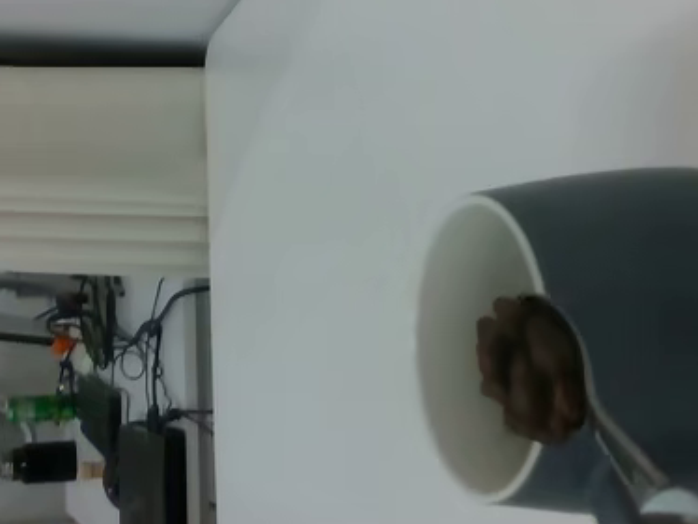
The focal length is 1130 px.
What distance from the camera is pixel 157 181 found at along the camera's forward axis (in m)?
0.90

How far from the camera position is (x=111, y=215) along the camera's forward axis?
90.9cm

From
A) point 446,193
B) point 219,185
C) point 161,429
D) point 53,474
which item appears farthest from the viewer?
point 53,474

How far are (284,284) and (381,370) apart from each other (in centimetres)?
16.2

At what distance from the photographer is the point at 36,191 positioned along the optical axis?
0.87m

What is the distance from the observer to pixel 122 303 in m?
1.72

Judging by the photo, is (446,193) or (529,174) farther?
(446,193)

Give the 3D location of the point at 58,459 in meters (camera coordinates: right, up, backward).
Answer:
(-0.596, -0.407, -2.306)

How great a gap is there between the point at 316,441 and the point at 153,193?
0.31 meters

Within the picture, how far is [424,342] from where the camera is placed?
320 mm

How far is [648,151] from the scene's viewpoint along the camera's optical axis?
0.36 meters

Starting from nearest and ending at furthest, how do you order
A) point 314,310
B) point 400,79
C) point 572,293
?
point 572,293 < point 400,79 < point 314,310

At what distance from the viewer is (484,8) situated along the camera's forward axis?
0.46 metres

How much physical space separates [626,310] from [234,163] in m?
0.59

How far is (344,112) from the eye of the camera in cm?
61.2

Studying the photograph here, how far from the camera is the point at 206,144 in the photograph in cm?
90.1

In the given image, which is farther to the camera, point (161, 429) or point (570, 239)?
point (161, 429)

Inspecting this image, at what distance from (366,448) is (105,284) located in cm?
129.0

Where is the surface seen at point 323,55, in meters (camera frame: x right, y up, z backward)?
(-0.014, 0.117, -0.642)

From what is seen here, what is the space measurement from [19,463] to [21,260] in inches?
59.05

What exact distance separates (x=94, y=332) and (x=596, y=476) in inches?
66.80

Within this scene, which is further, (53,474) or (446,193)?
(53,474)

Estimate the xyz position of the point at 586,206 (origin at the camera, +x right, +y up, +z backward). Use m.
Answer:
(0.057, 0.013, -0.274)
